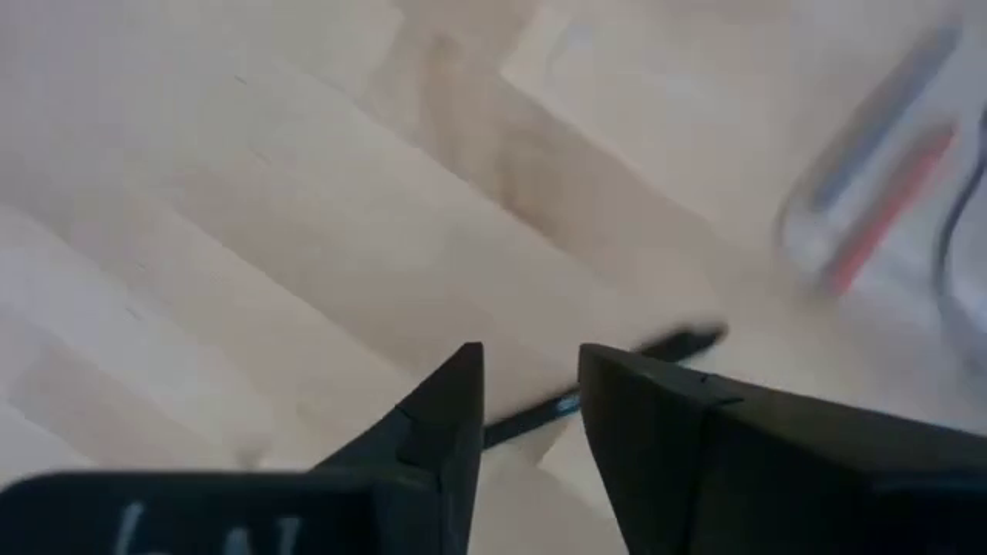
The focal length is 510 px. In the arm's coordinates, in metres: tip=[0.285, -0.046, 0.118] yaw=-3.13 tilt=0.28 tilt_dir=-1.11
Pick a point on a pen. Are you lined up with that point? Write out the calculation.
Pen: pixel (679, 344)
Spot straight below the gripper: (553, 285)
Offset right in the picture: about 0.059 m
Offset up in the picture: about -0.028 m
Picture right, in the arm's axes = (cos(yaw), sin(yaw)) = (cos(-3.13), sin(-3.13)) = (-1.000, -0.012)
Picture up, in the arm's axes = (-sin(yaw), cos(yaw)) = (0.012, -1.000)
Move = offset right * picture right + offset up * picture up = 0.059 * (-1.000, -0.012) + (-0.028) * (0.012, -1.000) = (-0.059, 0.027) m
Goal = tip + move = (0.285, -0.046) + (-0.059, 0.027) = (0.226, -0.019) m
Distance to move = sqrt((-0.059)^2 + 0.027^2) = 0.065 m
Lined up (within 0.02 m)? 0.065 >= 0.02, so no
